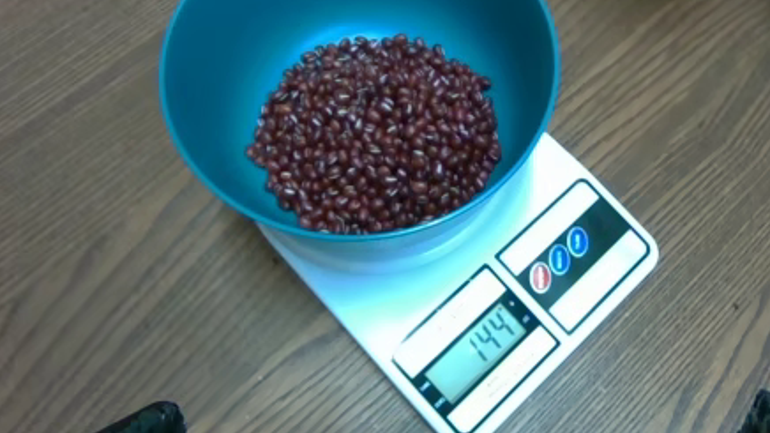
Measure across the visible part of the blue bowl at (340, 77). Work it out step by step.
Real size ≈ 16.4 cm
Edges: (161, 77), (558, 77)
Apparent size = 558 − 161 = 397 px
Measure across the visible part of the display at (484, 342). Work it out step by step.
Real size ≈ 5.2 cm
Edges: (439, 389), (512, 315)
Apparent size = √((512 − 439)² + (389 − 315)²) = 104 px
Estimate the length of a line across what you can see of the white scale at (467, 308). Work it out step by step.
Real size ≈ 15.2 cm
Edges: (360, 345), (572, 157)
Apparent size = √((572 − 360)² + (345 − 157)²) = 283 px
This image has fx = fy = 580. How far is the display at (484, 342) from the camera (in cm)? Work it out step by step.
Distance from the camera = focal length × real size ÷ apparent size = 580 × 5.2 ÷ 104 = 29.0 cm
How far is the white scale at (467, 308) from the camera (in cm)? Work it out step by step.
Distance from the camera = focal length × real size ÷ apparent size = 580 × 15.2 ÷ 283 = 31.2 cm
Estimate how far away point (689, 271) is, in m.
0.32
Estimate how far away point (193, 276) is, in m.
0.31
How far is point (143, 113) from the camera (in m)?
0.34
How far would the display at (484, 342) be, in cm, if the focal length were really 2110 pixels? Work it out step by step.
Distance from the camera = focal length × real size ÷ apparent size = 2110 × 5.2 ÷ 104 = 105.5 cm
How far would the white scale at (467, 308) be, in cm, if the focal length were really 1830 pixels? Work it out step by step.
Distance from the camera = focal length × real size ÷ apparent size = 1830 × 15.2 ÷ 283 = 98.3 cm
